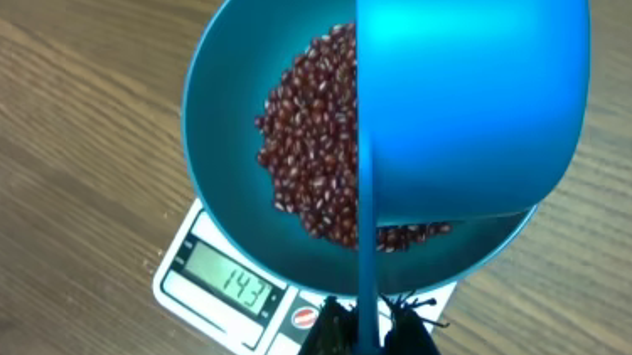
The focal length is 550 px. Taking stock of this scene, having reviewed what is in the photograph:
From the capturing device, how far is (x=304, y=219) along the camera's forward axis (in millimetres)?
288

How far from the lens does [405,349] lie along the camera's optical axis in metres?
0.075

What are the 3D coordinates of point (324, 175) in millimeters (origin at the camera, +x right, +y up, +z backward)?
(5, 1, -285)

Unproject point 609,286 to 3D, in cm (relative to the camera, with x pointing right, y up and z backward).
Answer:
(16.6, -6.3, -29.6)

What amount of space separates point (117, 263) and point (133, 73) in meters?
0.124

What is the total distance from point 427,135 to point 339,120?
7.57 inches

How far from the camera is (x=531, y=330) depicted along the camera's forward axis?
302 mm

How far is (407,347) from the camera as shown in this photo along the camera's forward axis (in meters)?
0.076

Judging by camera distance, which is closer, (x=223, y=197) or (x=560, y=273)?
(x=223, y=197)

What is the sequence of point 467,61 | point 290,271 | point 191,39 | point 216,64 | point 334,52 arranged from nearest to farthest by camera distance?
point 467,61 < point 290,271 < point 216,64 < point 334,52 < point 191,39

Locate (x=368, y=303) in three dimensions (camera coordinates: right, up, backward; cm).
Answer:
(0.8, -1.8, -7.9)

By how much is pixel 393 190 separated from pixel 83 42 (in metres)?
0.349

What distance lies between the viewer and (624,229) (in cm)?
29.8

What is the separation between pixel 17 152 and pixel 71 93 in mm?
52

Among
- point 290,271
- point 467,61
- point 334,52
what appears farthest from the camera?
point 334,52

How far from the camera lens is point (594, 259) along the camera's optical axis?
0.983 feet

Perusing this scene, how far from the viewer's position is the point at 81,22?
392 mm

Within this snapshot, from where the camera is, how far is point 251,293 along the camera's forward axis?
32.3 centimetres

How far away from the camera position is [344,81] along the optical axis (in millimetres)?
290

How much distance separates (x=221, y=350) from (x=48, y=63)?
0.747ft

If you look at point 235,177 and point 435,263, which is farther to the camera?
point 235,177

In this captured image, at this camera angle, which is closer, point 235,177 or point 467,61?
point 467,61

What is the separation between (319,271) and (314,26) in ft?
0.437
